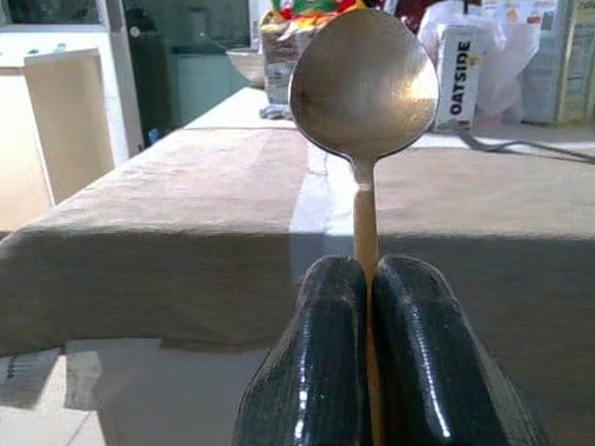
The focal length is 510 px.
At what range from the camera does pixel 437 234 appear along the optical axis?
1.011 feet

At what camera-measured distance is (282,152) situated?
50.7cm

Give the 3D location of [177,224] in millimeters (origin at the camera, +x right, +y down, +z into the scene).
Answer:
(-77, 1, 330)

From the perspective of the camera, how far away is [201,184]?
411mm

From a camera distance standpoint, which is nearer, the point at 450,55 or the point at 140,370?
the point at 140,370

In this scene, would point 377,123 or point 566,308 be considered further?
point 566,308

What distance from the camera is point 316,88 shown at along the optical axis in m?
0.145

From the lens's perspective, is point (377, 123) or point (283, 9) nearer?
point (377, 123)

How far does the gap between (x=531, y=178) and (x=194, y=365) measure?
31.3cm

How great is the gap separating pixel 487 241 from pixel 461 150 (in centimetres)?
21.6

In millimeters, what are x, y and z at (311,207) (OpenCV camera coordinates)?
(10, -11, 355)

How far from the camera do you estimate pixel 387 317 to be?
0.254 ft

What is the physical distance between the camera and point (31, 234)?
1.094 ft

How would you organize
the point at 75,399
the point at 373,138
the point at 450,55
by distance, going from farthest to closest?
the point at 450,55 → the point at 75,399 → the point at 373,138

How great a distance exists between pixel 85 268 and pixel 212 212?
90mm

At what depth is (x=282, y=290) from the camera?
1.092ft

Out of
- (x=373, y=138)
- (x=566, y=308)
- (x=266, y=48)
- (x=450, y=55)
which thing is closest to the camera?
(x=373, y=138)

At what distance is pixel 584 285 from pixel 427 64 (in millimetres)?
235

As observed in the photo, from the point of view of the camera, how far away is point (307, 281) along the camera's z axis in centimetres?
9.6

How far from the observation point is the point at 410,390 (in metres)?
0.061

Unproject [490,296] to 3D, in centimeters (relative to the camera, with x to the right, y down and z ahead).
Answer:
(12.7, 4.8, 31.9)

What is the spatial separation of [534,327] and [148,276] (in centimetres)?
26.1

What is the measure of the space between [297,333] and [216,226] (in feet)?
0.857
